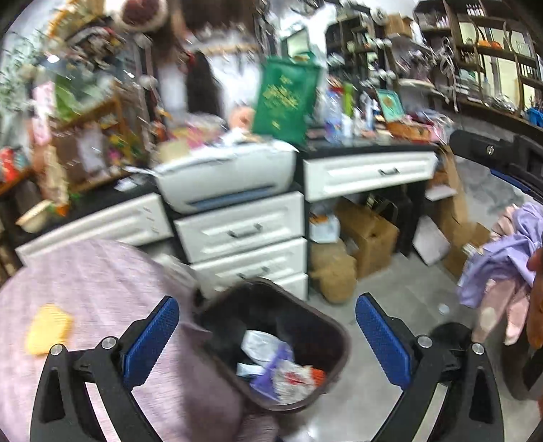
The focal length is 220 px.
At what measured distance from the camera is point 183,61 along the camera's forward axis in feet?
2.371

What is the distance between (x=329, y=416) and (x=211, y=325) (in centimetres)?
61.2

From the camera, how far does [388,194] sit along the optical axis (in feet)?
3.861

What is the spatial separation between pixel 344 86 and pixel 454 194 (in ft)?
3.457

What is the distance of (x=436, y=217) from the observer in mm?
1361

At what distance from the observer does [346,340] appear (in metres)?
0.339

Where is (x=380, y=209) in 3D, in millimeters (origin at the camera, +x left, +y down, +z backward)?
(-638, -76, -1186)

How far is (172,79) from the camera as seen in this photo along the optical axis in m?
0.766

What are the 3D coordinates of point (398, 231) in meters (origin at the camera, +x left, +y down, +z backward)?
(-0.772, 0.055, -1.178)

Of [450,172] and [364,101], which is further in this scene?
[450,172]

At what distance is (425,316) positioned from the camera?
0.857 meters

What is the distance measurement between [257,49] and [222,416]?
1228 mm

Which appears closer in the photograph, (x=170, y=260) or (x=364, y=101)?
(x=170, y=260)

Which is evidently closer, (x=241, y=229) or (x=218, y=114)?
(x=241, y=229)

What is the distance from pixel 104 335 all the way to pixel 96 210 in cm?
54.3

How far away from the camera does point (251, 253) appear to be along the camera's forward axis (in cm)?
79.8

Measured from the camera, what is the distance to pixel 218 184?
0.623m

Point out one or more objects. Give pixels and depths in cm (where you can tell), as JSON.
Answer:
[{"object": "brown bin", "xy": [333, 332], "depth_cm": 37.2}, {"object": "yellow scrap", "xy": [50, 328]}, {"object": "purple tablecloth", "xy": [98, 280], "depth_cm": 28.8}]
